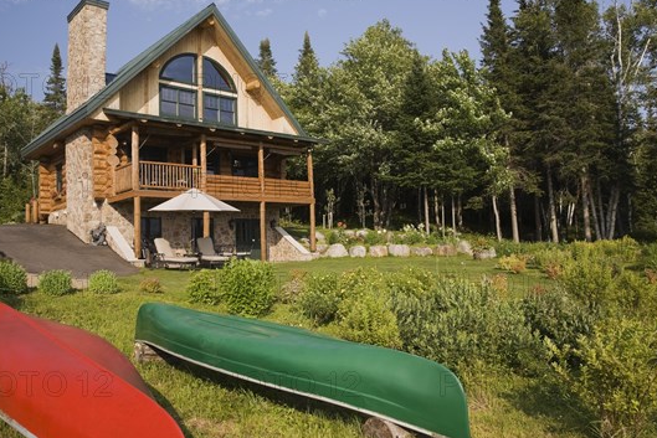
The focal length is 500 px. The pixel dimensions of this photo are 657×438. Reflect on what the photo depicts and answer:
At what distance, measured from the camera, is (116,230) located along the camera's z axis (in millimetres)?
18290

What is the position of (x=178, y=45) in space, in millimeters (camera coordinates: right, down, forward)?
(-6393, -7396, 20943)

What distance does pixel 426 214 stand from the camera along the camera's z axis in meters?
32.6

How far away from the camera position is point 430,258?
67.5 feet

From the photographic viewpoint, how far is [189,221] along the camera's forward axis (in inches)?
838

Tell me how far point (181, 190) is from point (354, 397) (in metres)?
16.3

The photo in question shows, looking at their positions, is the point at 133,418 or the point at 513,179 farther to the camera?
the point at 513,179

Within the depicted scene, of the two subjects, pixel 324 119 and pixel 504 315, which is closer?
pixel 504 315

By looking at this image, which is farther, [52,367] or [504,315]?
[504,315]

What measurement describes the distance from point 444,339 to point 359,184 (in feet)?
105

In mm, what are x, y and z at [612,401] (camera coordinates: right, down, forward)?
(2214, 1423, 3941)

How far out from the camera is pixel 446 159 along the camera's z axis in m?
30.5

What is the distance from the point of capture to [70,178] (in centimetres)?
2030

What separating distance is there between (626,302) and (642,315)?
43 centimetres

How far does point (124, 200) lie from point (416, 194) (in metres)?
28.3

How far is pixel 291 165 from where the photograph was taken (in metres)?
37.7

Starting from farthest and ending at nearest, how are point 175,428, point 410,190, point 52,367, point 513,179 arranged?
point 410,190 → point 513,179 → point 52,367 → point 175,428

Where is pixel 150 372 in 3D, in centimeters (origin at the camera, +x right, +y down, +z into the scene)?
(-210, 182, 579)

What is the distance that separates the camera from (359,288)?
8112 mm

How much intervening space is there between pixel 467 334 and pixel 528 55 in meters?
31.8

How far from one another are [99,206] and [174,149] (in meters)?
4.23

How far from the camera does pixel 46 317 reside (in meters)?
8.04

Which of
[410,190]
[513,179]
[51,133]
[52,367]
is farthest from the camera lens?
[410,190]
